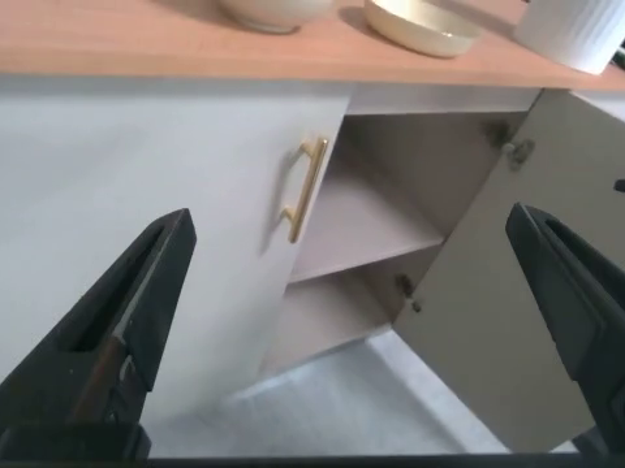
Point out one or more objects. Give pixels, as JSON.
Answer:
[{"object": "bowl", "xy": [271, 11]}]

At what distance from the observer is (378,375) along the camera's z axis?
1.063 meters

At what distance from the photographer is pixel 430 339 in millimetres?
959

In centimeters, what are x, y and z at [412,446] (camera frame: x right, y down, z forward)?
(22.6, 48.1, 94.2)

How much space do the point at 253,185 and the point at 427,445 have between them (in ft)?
2.647

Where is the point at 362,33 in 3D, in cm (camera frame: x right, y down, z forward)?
(5.3, -21.1, 44.5)

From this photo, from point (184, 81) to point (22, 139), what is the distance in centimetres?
12.0

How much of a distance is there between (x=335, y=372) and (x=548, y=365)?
1.566 feet

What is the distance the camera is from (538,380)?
31.11 inches

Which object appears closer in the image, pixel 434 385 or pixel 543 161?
pixel 543 161

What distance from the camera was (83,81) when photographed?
29.2 centimetres

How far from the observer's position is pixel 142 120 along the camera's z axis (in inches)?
13.14

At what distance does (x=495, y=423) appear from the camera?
892 mm

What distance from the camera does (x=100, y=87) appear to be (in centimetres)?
30.0

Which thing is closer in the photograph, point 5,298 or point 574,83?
point 5,298

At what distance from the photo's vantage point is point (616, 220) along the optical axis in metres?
0.612

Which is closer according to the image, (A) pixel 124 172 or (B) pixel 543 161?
(A) pixel 124 172

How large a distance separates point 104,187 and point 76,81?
9.8 cm
